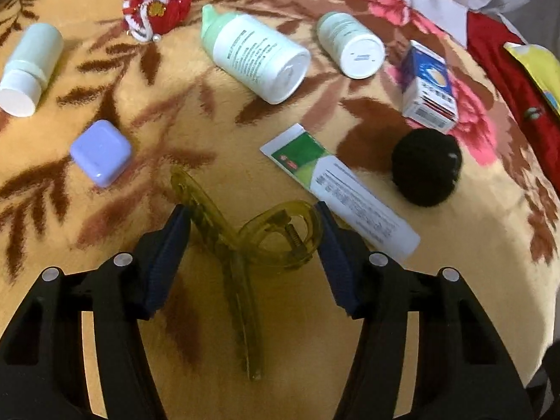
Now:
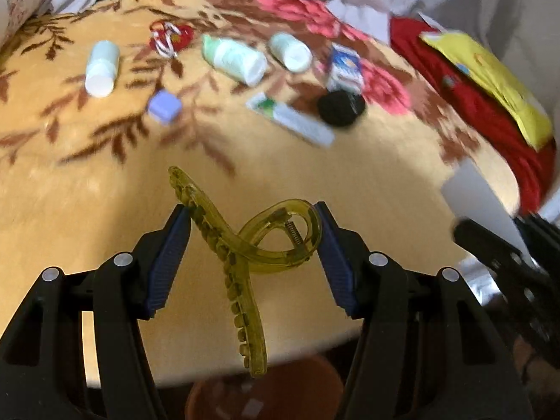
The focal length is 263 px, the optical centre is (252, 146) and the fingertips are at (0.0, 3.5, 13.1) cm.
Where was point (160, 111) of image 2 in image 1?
[85, 165]
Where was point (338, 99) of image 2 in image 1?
[434, 156]
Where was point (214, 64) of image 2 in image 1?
[214, 59]
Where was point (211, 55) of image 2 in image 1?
[210, 41]
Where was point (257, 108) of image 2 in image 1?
[282, 160]
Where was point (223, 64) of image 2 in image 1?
[229, 58]
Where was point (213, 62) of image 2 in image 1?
[213, 55]
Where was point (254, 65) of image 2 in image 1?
[285, 63]
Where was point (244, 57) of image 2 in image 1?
[268, 48]
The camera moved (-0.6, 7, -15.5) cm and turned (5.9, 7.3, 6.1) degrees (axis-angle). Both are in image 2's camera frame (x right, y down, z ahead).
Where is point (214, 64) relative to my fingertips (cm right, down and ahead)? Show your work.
In image 1: (214, 59)
Lens distortion: small
With the camera's turn undone = (214, 59) rotated by (-5.9, -7.3, -6.1) degrees = (173, 92)
Disparity in x = 173 − 214 = -41 px
Pixels from centre = 173 − 252 = -79 px
Depth = (focal length × move right − pixels from centre × move ahead) / disparity = (263 × (-0.6) − (-79) × (-15.5)) / (-41) = (-157.8 − 1224.5) / (-41) = -1382.3 / (-41) = 33.7 cm
Right of the camera ≈ -5.0 cm
Down from the camera ≈ -10.8 cm
Offset = (right, down, depth) − fingertips = (-5.0, -10.8, 33.7) − (0.0, 3.5, 13.1) = (-5.0, -14.3, 20.6) cm
Between the fingers? no
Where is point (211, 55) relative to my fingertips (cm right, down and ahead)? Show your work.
In image 1: (210, 41)
Lens distortion: small
With the camera's turn undone = (210, 41) rotated by (-5.9, -7.3, -6.1) degrees = (167, 75)
Disparity in x = 167 − 211 = -44 px
Pixels from centre = 167 − 252 = -85 px
Depth = (focal length × move right − pixels from centre × move ahead) / disparity = (263 × (-0.6) − (-85) × (-15.5)) / (-44) = (-157.8 − 1317.5) / (-44) = -1475.3 / (-44) = 33.5 cm
Right of the camera ≈ -5.5 cm
Down from the camera ≈ -12.2 cm
Offset = (right, down, depth) − fingertips = (-5.5, -12.2, 33.5) − (0.0, 3.5, 13.1) = (-5.5, -15.7, 20.4) cm
Between the fingers? no
